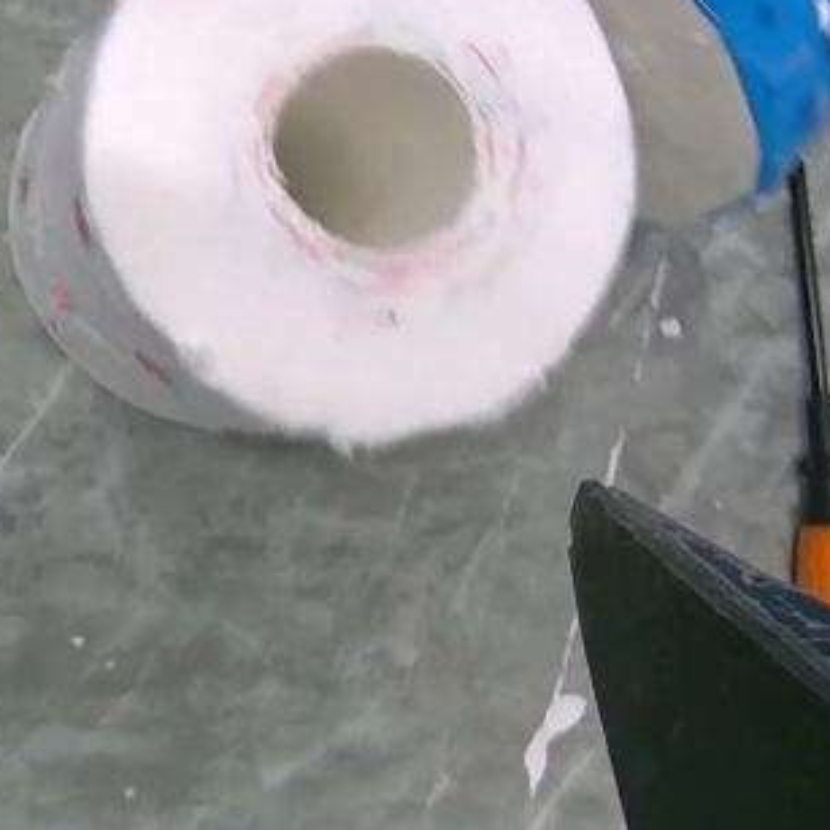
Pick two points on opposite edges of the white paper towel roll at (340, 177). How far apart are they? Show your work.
Real size ≈ 10.6 cm
Edges: (112, 10), (570, 346)
Size in the image = √((570 - 112)² + (346 - 10)²) = 568 px
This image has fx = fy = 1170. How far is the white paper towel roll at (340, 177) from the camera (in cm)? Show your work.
Distance = focal length · real size / size in the image = 1170 · 10.6 / 568 = 21.8 cm
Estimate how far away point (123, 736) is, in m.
0.316
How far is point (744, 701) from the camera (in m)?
0.095
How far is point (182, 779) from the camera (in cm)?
32.1
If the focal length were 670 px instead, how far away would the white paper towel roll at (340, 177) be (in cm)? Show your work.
Distance = focal length · real size / size in the image = 670 · 10.6 / 568 = 12.5 cm
